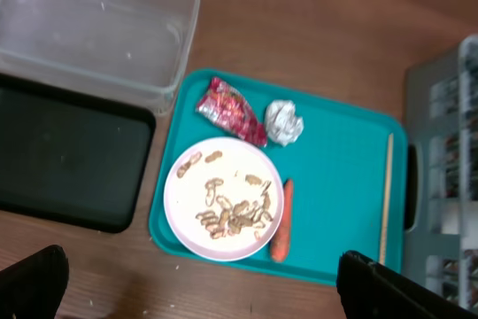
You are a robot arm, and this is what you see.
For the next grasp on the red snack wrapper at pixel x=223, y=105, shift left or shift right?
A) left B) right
B
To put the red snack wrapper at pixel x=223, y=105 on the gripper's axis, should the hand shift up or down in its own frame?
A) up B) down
B
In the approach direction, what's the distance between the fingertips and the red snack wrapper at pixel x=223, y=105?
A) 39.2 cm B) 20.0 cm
A
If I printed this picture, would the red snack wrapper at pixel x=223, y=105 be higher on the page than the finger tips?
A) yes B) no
A
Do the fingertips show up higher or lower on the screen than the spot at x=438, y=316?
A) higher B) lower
A
